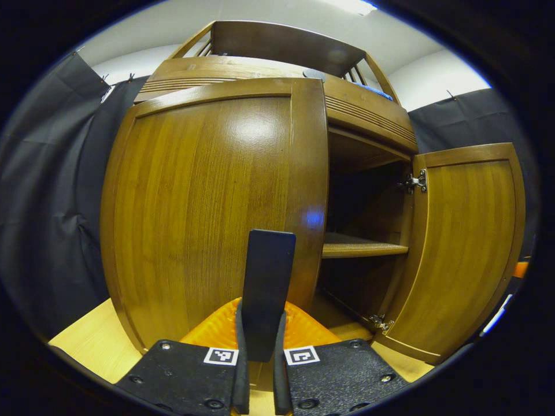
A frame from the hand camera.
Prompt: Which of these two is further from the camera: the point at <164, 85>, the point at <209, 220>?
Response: The point at <164, 85>

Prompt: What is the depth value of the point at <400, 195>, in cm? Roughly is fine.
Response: Approx. 34 cm

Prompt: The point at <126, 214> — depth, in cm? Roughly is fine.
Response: Approx. 16 cm

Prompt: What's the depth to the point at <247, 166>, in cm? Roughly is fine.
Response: Approx. 16 cm

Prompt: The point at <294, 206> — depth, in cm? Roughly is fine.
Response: Approx. 15 cm

